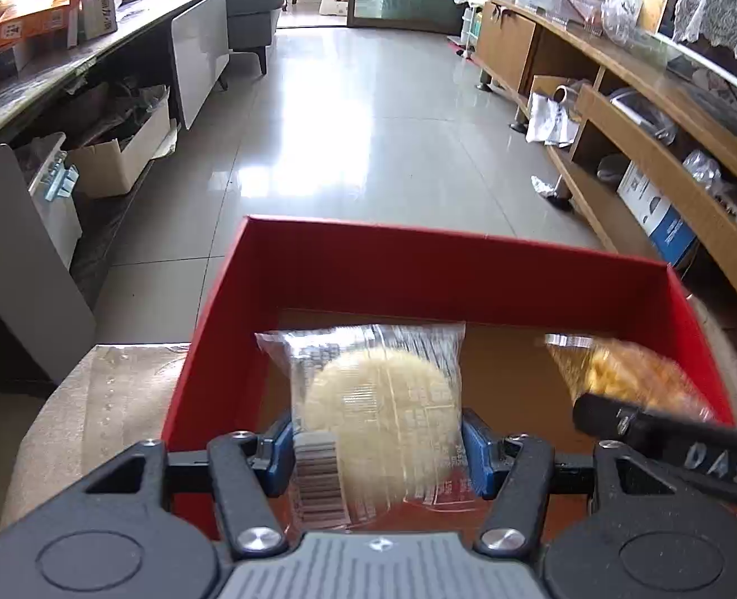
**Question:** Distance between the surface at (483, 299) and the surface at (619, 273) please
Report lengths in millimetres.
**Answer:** They're about 93 millimetres apart.

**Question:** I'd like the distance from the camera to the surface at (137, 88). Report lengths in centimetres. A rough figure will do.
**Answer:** I'd estimate 63 centimetres.

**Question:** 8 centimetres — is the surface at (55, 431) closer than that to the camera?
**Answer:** no

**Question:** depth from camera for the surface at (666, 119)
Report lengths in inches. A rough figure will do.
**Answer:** Close to 20 inches.

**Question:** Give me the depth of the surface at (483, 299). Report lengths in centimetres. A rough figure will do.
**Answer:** 25 centimetres, roughly.

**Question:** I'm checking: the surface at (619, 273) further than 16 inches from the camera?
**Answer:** no

